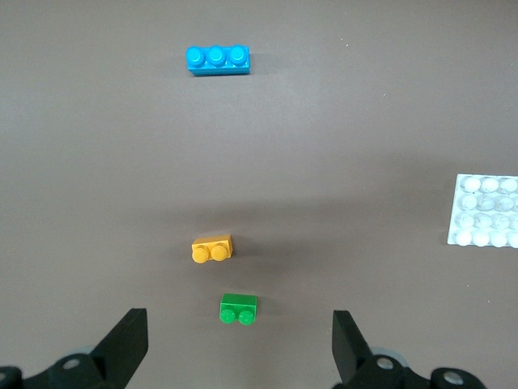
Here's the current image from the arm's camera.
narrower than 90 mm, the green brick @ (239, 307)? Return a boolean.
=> True
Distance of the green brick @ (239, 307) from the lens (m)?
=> 0.541
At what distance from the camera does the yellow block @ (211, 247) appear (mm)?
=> 528
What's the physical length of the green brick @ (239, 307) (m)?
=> 0.063
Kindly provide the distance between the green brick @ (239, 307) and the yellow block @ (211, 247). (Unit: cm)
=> 11.6
